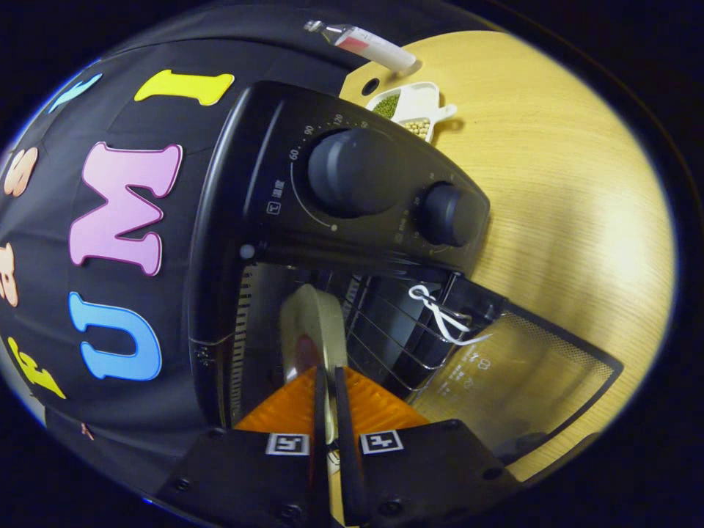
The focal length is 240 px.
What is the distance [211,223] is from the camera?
0.068m

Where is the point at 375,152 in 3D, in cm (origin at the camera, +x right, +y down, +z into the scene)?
(1.0, -4.6, 7.7)

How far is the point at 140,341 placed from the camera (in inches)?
17.28

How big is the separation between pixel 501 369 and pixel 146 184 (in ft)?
2.466

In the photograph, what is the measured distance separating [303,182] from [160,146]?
2.125 ft

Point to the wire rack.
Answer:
[389, 337]

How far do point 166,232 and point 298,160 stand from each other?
58.1 cm

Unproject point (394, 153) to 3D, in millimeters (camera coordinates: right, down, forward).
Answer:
(17, -48, 82)

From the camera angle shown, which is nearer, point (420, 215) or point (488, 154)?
point (420, 215)

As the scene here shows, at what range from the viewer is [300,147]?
7.4 centimetres

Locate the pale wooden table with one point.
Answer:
(566, 220)

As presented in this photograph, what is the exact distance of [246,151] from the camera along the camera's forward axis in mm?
65

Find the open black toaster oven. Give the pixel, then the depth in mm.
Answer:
(317, 220), 88 mm

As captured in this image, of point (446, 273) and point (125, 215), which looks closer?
point (446, 273)

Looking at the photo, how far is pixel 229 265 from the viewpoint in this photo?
76mm

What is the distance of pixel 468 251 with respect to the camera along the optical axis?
0.161 meters

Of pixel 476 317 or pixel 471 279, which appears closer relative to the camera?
pixel 476 317

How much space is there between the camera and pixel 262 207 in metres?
0.075

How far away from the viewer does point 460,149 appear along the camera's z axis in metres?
0.204

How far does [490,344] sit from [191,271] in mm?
205
